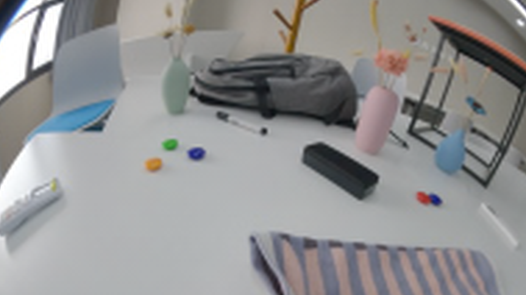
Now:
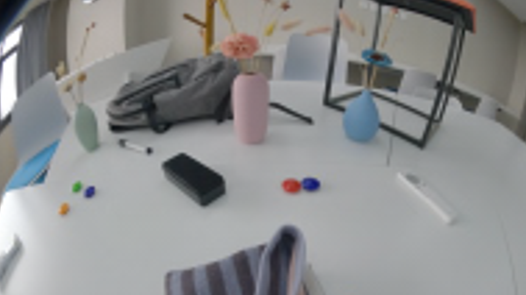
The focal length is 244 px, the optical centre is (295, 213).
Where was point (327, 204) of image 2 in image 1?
[449, 218]
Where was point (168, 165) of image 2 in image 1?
[312, 150]
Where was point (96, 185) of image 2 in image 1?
[203, 148]
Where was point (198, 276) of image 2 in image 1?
[412, 259]
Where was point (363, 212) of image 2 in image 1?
[471, 229]
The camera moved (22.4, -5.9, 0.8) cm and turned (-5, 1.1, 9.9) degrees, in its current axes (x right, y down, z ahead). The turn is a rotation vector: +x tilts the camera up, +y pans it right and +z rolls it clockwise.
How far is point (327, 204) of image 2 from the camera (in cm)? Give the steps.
Same point in image 1: (449, 218)
Lens distortion: too large to triangulate
Depth ≈ 38.4 cm
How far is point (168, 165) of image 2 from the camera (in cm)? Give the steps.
Same point in image 1: (312, 150)
Lens distortion: too large to triangulate
Depth ≈ 37.8 cm
